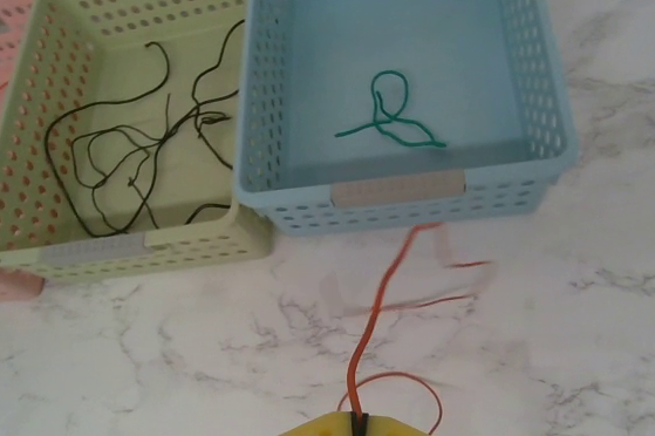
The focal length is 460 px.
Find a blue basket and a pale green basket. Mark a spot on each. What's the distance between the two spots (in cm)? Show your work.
Blue basket: pixel (470, 41), depth ~ 40.0 cm
Pale green basket: pixel (86, 54), depth ~ 46.2 cm
Offset in the image plane ~ 37.2 cm
Depth offset = 46.2 - 40.0 = 6.2 cm
Distance = sqrt(offset in the image plane**2 + depth offset**2) = sqrt(37.2**2 + 6.2**2) = 37.7 cm
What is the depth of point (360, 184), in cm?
27.7
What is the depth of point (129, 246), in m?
0.30
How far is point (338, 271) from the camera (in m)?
0.35
